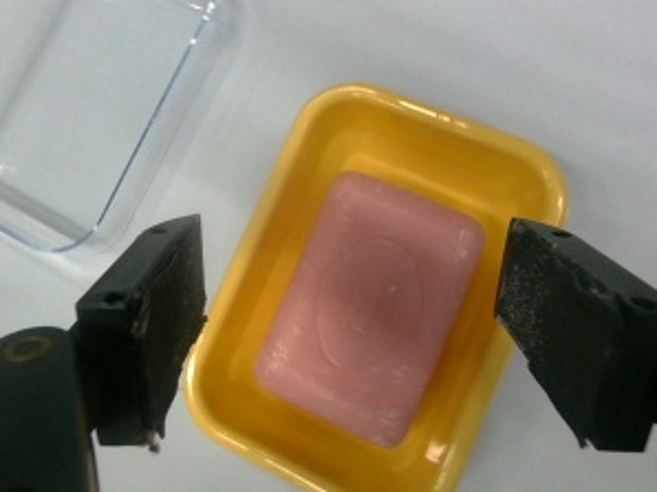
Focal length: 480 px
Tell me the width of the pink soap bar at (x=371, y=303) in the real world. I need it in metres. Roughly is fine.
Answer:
0.05 metres.
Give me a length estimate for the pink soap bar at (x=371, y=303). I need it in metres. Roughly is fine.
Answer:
0.07 metres.
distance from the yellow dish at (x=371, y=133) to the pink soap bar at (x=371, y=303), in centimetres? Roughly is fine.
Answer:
6 centimetres.
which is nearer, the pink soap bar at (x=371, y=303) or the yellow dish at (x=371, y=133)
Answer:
The pink soap bar.
